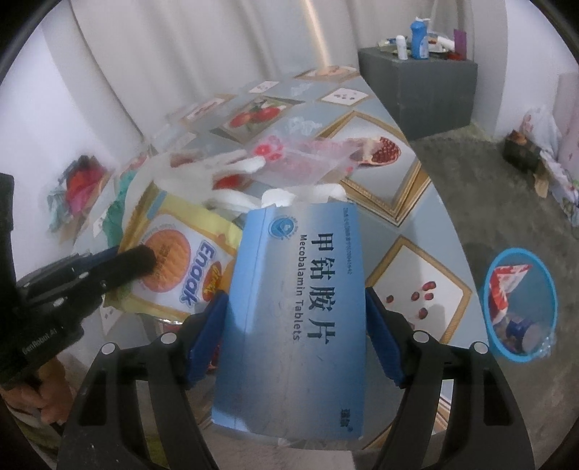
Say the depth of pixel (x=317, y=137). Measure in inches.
9.4 inches
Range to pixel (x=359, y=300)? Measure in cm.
10.1 centimeters
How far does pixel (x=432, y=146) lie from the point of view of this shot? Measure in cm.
81.1 centimeters
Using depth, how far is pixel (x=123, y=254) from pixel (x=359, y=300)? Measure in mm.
132 millimeters
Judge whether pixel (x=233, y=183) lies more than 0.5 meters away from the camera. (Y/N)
N
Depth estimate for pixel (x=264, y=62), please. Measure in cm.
83.8 centimeters
